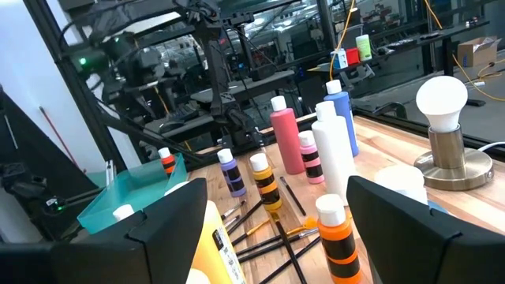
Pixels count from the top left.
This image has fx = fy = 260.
Is the orange bottle at pixel x=334, y=222 situated farther than 100 millimetres from the tips of the gripper's fingers, straight-line? Yes or no?
Yes.
Depth from the camera, the orange-and-black striped bottle at pixel x=263, y=174 as reference: is the orange bottle at pixel x=334, y=222 farther or closer?
closer
Which way in the image, up or down, should the robot move the orange-and-black striped bottle at pixel x=263, y=174 to put it at the orange bottle at pixel x=334, y=222?
down
